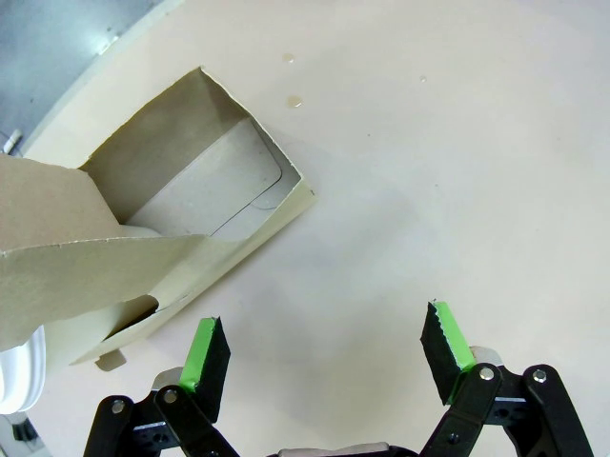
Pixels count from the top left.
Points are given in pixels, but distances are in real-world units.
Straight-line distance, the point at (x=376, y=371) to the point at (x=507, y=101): 22.8 centimetres.
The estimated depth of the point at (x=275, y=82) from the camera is 25.0 centimetres.
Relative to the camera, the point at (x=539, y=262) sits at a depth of 21.5 centimetres.
